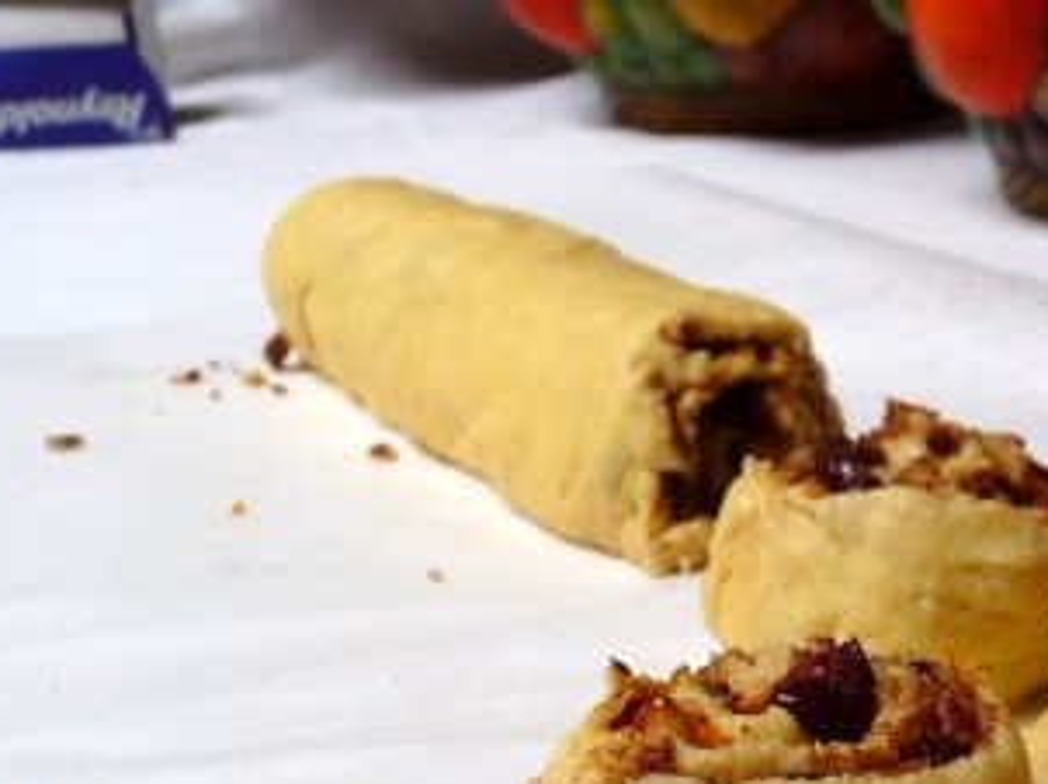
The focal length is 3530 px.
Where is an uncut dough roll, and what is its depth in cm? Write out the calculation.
Pixel: (546, 359)
Endpoints: (268, 241), (789, 449)
Size in pixels = sqrt((789 - 268)^2 + (449 - 241)^2) = 561 px
Physical size: about 9.6 cm
Distance from the camera = focal length * physical size / size in pixels = 3530 * 9.6 / 561 = 60.4 cm
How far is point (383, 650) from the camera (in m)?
0.556
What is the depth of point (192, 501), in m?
0.621
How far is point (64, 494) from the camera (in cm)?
62.2
